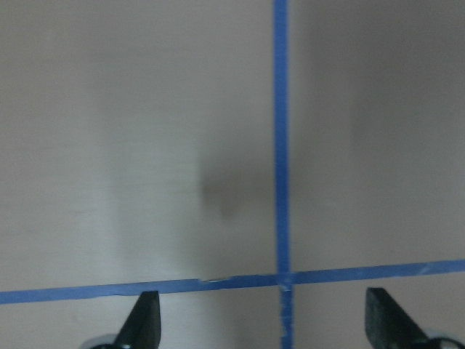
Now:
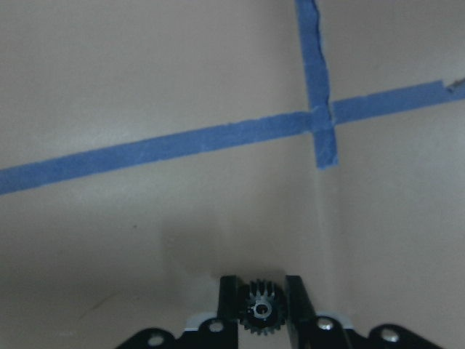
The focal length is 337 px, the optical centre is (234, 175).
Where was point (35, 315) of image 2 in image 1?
out of view
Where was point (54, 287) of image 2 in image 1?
out of view
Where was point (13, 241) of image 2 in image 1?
out of view
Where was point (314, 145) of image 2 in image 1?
out of view
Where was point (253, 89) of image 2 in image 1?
out of view
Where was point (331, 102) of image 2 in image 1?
out of view
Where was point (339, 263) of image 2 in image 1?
out of view
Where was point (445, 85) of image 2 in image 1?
out of view
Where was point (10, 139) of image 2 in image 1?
out of view
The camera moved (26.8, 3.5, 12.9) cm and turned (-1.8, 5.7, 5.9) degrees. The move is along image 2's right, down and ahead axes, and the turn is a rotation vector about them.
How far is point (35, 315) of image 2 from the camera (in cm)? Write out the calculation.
Same point in image 1: out of view, so can't triangulate
Estimated depth ≈ 15.6 cm
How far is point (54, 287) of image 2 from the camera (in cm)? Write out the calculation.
Same point in image 1: out of view, so can't triangulate
Estimated depth ≈ 15.4 cm
